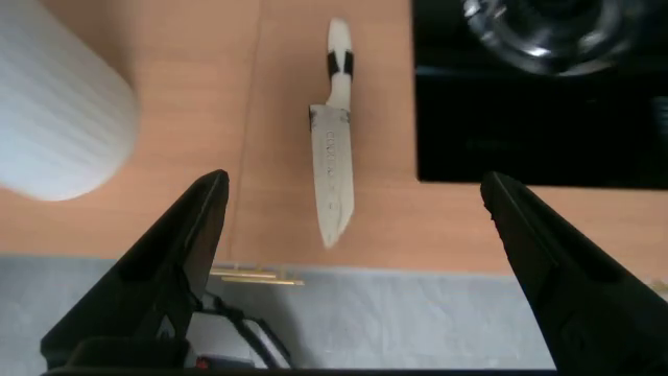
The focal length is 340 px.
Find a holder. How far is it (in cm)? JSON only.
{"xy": [52, 104], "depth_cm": 27.3}
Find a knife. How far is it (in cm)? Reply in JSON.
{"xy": [334, 157], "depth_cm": 37.3}
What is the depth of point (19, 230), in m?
0.361
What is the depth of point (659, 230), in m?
0.372
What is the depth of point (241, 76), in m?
0.418
